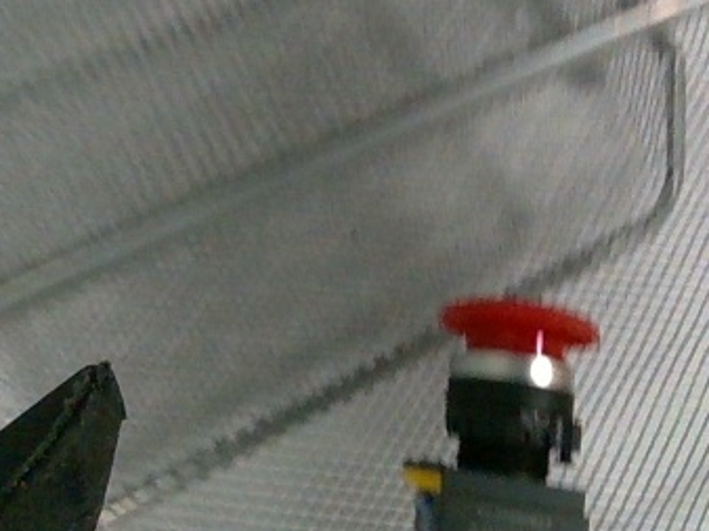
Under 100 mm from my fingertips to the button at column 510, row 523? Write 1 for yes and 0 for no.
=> 1
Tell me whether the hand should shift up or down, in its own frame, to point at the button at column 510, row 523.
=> down
